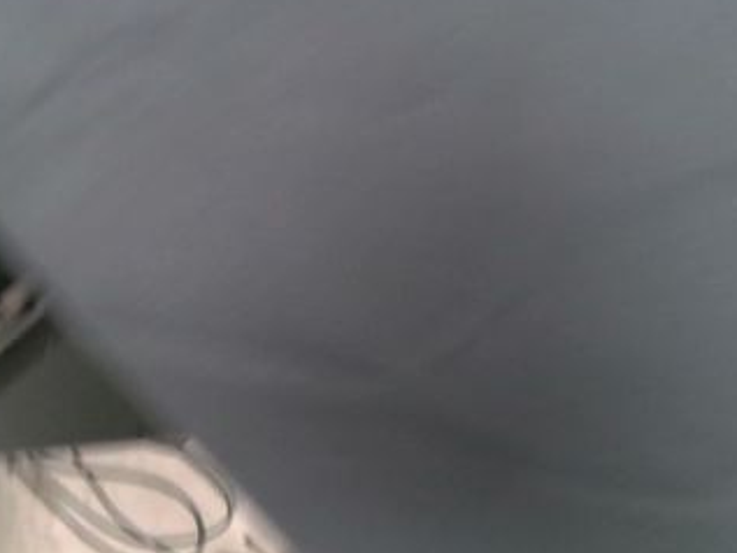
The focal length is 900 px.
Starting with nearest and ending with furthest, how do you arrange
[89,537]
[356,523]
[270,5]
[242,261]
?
[270,5] < [242,261] < [356,523] < [89,537]

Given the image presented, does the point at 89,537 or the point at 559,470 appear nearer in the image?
the point at 559,470

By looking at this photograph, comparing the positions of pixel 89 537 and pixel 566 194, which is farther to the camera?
pixel 89 537

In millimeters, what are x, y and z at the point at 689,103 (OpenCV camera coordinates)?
(74, -40, 213)

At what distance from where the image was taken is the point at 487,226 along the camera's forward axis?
228 millimetres

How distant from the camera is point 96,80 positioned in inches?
8.74

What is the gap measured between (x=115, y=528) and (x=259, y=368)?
4.253 ft

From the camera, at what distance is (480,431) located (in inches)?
9.74

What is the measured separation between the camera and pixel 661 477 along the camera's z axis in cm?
24.7

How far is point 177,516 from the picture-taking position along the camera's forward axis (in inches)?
55.37

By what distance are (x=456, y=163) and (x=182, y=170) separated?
0.227 ft

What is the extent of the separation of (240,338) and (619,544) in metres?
0.12

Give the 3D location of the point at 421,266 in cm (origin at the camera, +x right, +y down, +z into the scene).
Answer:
(1.3, -0.2, 23.3)

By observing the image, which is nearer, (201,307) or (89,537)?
(201,307)

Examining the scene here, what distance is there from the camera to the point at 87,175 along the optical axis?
9.11 inches

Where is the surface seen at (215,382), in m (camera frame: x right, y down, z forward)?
(-0.043, 0.030, 0.249)

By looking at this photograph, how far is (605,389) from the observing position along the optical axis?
9.46 inches

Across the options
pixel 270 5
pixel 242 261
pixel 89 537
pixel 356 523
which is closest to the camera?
pixel 270 5

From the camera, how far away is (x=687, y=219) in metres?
0.22

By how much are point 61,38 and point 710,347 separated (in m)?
0.18

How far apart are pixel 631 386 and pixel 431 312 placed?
2.22 inches

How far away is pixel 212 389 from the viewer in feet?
0.82
